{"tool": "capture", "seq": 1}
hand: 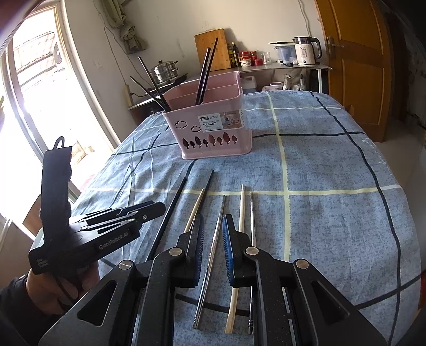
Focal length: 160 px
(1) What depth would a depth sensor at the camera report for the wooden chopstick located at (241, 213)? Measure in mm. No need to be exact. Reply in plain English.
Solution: The wooden chopstick located at (241, 213) has a depth from the camera of 207 mm.
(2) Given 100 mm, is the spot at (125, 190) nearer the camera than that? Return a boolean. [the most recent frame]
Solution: False
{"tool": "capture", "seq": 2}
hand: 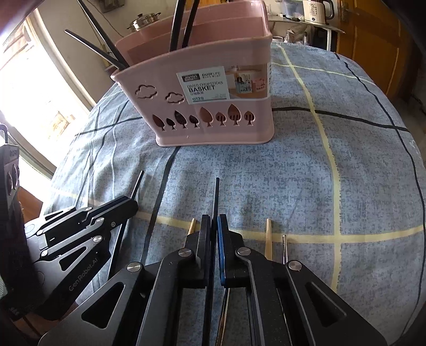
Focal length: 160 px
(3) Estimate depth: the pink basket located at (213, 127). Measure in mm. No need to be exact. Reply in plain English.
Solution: The pink basket located at (213, 127) has a depth from the camera of 165 mm.
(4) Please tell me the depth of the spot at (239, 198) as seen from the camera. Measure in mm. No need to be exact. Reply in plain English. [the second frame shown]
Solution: The spot at (239, 198) has a depth from the camera of 140 mm.
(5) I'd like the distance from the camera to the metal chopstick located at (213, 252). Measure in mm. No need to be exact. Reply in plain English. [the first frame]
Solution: The distance from the camera to the metal chopstick located at (213, 252) comes out to 180 mm.
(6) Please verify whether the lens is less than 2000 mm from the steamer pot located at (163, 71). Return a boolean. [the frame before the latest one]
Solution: True
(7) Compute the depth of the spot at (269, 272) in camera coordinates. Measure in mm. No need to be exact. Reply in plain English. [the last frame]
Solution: Looking through the camera, the spot at (269, 272) is about 60 mm away.
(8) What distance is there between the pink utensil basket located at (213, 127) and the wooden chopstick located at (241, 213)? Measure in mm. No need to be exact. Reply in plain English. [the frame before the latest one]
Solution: The segment joining the pink utensil basket located at (213, 127) and the wooden chopstick located at (241, 213) has a length of 156 mm.
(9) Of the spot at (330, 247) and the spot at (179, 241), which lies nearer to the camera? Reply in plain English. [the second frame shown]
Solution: Of the two, the spot at (330, 247) and the spot at (179, 241), the one nearest the camera is the spot at (330, 247).
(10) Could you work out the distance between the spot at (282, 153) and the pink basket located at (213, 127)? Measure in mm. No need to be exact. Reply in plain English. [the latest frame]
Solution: The spot at (282, 153) and the pink basket located at (213, 127) sit about 75 mm from each other.
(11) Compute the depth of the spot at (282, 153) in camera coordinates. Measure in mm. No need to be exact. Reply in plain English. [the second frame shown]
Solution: The camera is separated from the spot at (282, 153) by 149 mm.
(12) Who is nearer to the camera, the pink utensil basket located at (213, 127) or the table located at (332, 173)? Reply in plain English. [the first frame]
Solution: Of the pink utensil basket located at (213, 127) and the table located at (332, 173), the shallower in depth is the table.
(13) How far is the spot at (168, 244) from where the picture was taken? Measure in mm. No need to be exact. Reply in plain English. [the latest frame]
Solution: The camera sees the spot at (168, 244) at a depth of 135 mm.
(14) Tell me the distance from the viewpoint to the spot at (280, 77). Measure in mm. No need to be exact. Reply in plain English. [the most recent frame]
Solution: The photo places the spot at (280, 77) at a depth of 218 mm.
